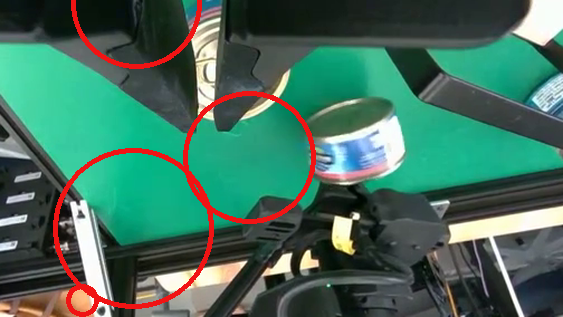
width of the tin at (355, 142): 7.7 centimetres
